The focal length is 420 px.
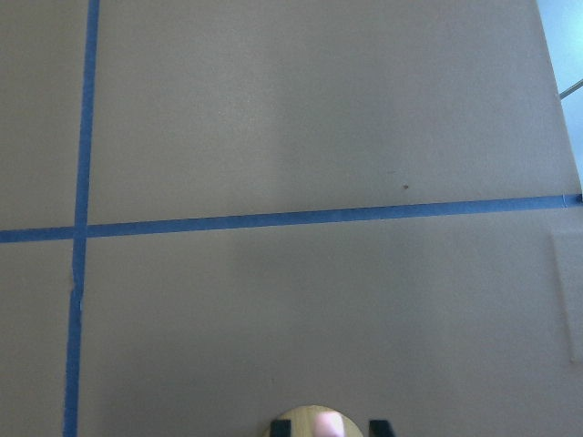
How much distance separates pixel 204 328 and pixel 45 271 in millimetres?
131

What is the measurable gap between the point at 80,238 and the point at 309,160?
0.625ft

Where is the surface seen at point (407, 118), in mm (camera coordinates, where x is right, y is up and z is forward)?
(97, 83, 355)

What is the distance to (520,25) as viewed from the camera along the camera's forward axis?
14.87 inches

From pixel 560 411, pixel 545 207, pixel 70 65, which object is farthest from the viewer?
pixel 70 65

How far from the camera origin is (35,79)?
360mm

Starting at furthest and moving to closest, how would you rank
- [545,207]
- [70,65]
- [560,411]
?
[70,65]
[545,207]
[560,411]

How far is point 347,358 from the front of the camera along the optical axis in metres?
0.311

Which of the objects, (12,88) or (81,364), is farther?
(12,88)

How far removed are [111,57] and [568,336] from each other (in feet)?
1.423

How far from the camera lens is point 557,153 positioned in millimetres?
349

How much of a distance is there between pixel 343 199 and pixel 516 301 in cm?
15.2

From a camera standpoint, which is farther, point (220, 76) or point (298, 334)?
point (220, 76)

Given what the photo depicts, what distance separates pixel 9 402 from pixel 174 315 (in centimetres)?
13.1

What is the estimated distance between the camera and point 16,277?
0.322 m

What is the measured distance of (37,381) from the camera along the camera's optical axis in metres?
0.305

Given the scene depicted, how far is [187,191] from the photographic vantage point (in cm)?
33.9

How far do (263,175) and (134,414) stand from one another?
20.1 cm

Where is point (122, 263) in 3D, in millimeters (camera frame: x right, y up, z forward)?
(-131, -36, 325)

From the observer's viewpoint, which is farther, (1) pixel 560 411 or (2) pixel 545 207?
(2) pixel 545 207

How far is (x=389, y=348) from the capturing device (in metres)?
0.313

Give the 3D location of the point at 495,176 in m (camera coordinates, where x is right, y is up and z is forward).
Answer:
(0.165, 0.034, 0.344)

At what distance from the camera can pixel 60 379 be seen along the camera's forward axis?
0.305m
